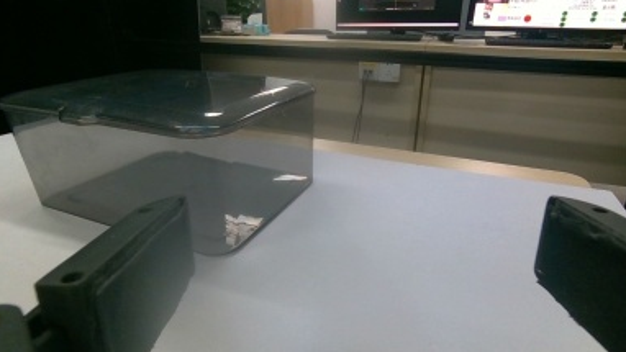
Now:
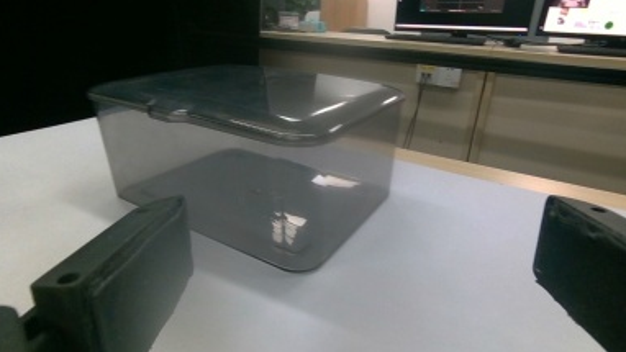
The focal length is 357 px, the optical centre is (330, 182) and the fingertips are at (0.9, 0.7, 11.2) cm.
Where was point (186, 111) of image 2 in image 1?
[96, 113]
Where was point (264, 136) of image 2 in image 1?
[169, 131]
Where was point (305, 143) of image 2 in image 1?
[208, 134]
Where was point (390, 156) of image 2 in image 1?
[310, 145]
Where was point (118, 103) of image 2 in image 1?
[30, 111]
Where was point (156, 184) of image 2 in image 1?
[84, 190]
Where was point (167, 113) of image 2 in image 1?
[78, 117]
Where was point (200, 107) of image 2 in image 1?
[111, 109]
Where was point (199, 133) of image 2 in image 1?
[111, 134]
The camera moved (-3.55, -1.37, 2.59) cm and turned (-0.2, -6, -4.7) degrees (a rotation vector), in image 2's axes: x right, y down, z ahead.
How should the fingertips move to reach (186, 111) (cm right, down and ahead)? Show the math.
Same point in image 1: (96, 113)
Lens distortion: small
With the camera's turn undone = (96, 113) rotated by (0.2, 6, 4.7) degrees = (152, 99)
Shift in x = 152 − 186 = -34 px
Pixels from centre = 152 − 330 = -178 px
Depth = (focal length × move right − pixels from centre × move ahead) ÷ shift = (357 × (-3.55) − (-178) × 2.59) ÷ (-34) = (-1267.35 − (-461.02)) ÷ (-34) = -806.33 ÷ (-34) = 23.7 cm
Right of the camera = (x − centre x) × depth ÷ focal length = (186 − 330) × 23.7 ÷ 357 = -9.6 cm
Down from the camera = (y − centre y) × depth ÷ focal length = (111 − 182) × 23.7 ÷ 357 = -4.7 cm
From the fingertips = (right, down, depth) − fingertips = (-9.6, -4.7, 23.7) − (0.9, 0.7, 11.2) = (-10.5, -5.4, 12.5) cm
Would closing now pinch that exact spot? no
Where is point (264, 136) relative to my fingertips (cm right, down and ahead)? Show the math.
Same point in image 1: (169, 131)
Lens distortion: small
With the camera's turn undone = (169, 131) rotated by (0.2, 6, 4.7) degrees = (216, 121)
Shift in x = 216 − 264 = -48 px
Pixels from centre = 216 − 330 = -114 px
Depth = (focal length × move right − pixels from centre × move ahead) ÷ shift = (357 × (-3.55) − (-114) × 2.59) ÷ (-48) = (-1267.35 − (-295.26)) ÷ (-48) = -972.09 ÷ (-48) = 20.3 cm
Right of the camera = (x − centre x) × depth ÷ focal length = (264 − 330) × 20.3 ÷ 357 = -3.8 cm
Down from the camera = (y − centre y) × depth ÷ focal length = (136 − 182) × 20.3 ÷ 357 = -2.6 cm
From the fingertips = (right, down, depth) − fingertips = (-3.8, -2.6, 20.3) − (0.9, 0.7, 11.2) = (-4.7, -3.3, 9.1) cm
Would closing now pinch that exact spot? no
